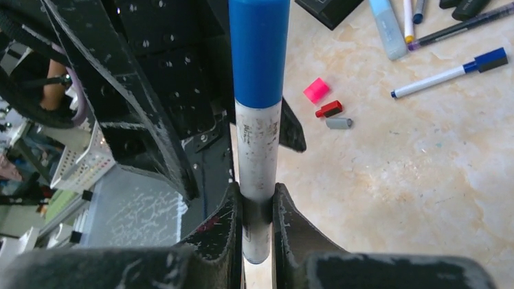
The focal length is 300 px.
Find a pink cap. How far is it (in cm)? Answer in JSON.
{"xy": [315, 90], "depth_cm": 40.3}
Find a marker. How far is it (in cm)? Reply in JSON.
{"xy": [257, 147], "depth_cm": 10.1}
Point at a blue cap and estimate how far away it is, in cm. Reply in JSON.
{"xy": [258, 44], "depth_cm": 7.5}
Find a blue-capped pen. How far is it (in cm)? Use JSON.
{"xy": [452, 73], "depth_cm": 29.3}
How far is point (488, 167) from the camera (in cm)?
24.5
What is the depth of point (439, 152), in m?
0.28
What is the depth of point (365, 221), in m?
0.29
